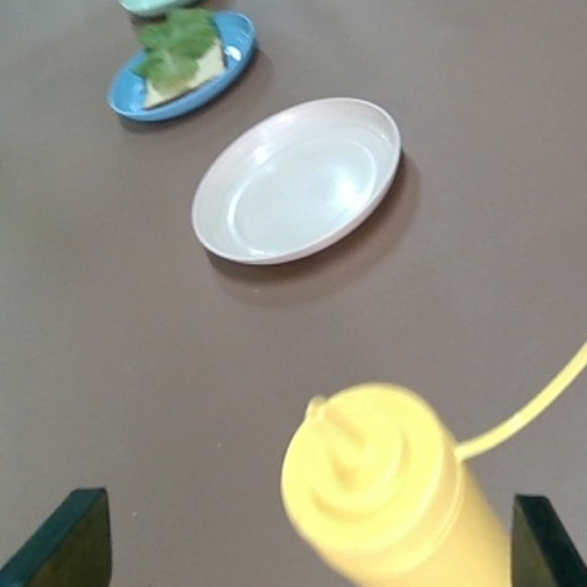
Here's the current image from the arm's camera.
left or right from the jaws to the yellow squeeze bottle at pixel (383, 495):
right
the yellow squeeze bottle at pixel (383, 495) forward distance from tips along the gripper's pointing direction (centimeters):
5.0
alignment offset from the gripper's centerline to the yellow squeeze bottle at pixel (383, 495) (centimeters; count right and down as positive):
[1.8, 2.1]
